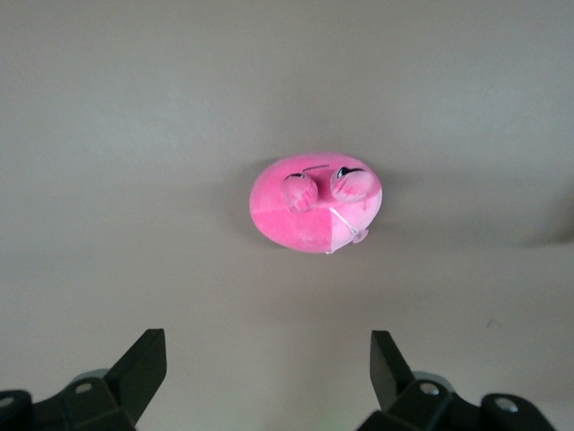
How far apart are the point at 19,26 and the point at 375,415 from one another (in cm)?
69.7

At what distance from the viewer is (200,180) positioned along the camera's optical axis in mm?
574

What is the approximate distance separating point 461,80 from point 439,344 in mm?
465

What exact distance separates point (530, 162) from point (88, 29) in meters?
0.739

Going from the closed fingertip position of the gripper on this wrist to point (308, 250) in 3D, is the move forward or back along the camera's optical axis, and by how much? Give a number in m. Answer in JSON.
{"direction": "forward", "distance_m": 0.341}

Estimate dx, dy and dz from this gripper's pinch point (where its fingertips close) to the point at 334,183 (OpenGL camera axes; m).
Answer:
(0.064, 0.104, -0.246)

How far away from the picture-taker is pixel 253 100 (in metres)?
0.550

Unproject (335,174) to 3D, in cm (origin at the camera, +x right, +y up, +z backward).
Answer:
(5.5, 5.3, -41.5)

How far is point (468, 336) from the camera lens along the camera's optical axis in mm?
643

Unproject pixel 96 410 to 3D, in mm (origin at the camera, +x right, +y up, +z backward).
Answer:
(-54, -53, -96)

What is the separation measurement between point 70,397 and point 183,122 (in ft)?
1.670

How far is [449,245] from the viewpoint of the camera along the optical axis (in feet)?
1.990

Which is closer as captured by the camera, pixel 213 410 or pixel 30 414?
pixel 30 414

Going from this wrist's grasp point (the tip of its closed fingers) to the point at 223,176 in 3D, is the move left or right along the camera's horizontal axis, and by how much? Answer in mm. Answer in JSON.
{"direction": "left", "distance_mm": 99}

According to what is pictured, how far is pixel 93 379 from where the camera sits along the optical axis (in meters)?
0.113

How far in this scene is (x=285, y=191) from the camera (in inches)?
15.92

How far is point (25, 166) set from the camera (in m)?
0.562

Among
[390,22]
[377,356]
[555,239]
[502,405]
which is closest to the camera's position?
[502,405]

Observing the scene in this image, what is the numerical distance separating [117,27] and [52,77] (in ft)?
0.423

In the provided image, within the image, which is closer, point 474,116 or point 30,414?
point 30,414

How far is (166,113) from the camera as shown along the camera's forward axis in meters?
0.551

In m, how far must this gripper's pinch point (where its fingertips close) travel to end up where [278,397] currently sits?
0.569

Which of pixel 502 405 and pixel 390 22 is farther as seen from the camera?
pixel 390 22

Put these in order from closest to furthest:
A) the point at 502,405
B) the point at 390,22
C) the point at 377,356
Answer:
1. the point at 502,405
2. the point at 377,356
3. the point at 390,22

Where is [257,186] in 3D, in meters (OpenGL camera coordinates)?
(-0.046, 0.047, -0.500)

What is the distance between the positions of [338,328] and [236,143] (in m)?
0.373

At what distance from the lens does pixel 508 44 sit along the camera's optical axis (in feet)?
1.776
